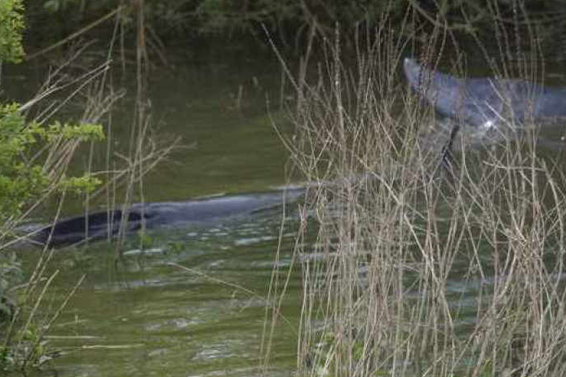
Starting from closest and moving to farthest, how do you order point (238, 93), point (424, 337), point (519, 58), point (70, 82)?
1. point (424, 337)
2. point (519, 58)
3. point (70, 82)
4. point (238, 93)

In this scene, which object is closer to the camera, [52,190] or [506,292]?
[506,292]

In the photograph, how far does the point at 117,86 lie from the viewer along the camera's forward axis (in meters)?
35.1

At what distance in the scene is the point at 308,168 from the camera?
1030cm

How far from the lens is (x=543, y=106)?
27152 millimetres

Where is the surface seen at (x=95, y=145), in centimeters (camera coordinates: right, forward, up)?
(-195, 2812, 45)

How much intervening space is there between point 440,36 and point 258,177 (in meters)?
13.3

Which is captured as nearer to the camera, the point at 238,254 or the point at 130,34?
the point at 238,254

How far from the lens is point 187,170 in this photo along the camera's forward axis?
25.8 metres

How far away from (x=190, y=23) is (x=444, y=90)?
15173mm

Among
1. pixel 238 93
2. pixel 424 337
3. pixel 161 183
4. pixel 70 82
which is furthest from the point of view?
pixel 238 93

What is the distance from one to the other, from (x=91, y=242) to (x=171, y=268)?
1.34m

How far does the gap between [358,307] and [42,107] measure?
72.0 feet

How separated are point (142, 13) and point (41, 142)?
3669 millimetres

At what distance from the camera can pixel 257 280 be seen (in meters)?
17.8

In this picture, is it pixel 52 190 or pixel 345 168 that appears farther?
pixel 52 190

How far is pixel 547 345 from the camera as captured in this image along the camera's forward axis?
923 centimetres

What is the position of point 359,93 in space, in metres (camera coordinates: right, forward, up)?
(0.29, 10.28, 0.36)

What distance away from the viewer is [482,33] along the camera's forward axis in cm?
3801

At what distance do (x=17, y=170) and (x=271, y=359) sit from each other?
3.33 meters

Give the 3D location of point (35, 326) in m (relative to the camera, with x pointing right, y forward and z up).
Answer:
(-1.32, 14.39, -0.74)

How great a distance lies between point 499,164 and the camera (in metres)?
10.2

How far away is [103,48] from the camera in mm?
39572
